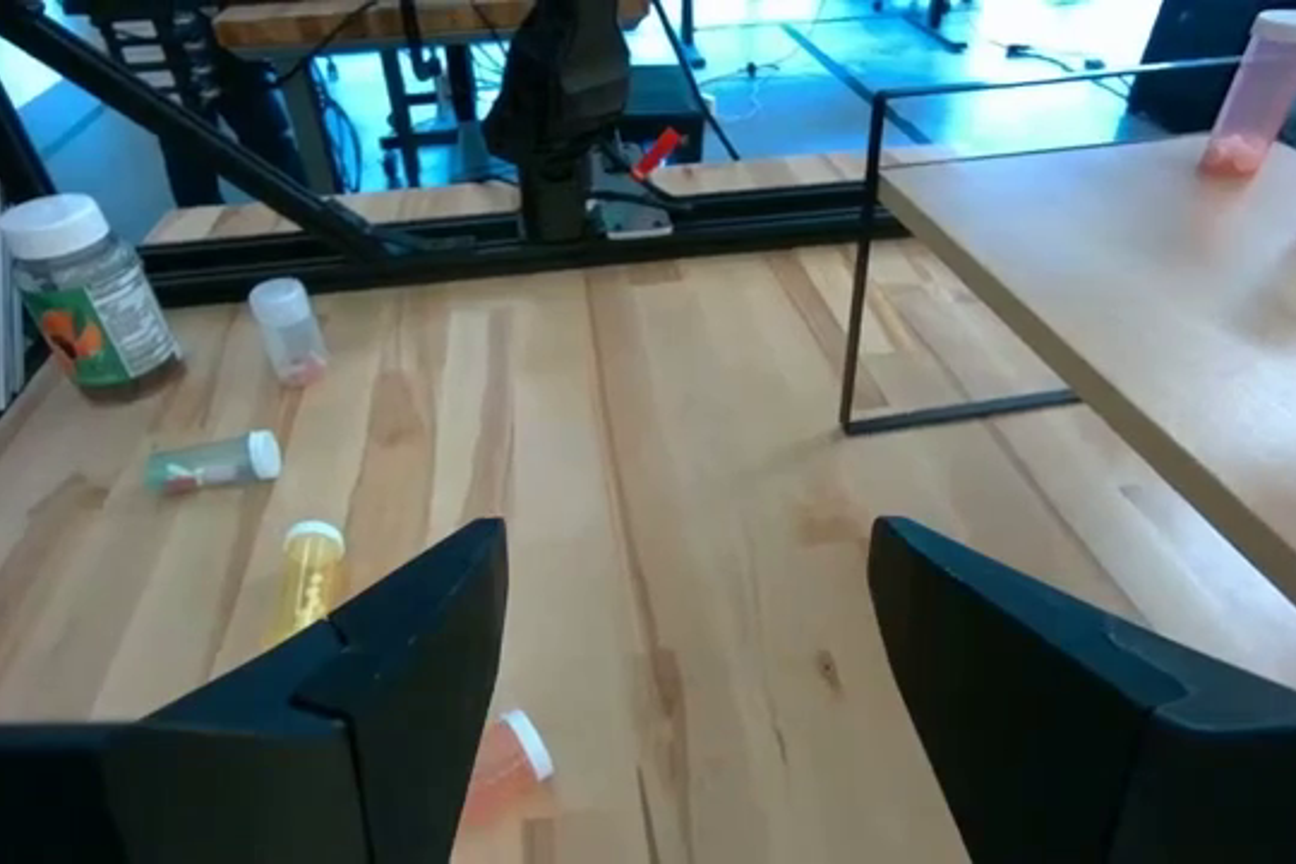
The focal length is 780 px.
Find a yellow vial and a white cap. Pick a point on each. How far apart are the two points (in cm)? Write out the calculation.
Yellow vial: pixel (315, 541), depth ≈ 35.5 cm
White cap: pixel (54, 226), depth ≈ 42.1 cm
Offset in the image plane ≈ 23.7 cm
Depth offset = 42.1 - 35.5 = 6.6 cm
Distance = √(offset in the image plane² + depth offset²) = √(23.7² + 6.6²) = 24.6 cm
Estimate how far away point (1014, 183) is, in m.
0.337
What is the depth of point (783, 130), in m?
3.022
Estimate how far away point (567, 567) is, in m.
0.365
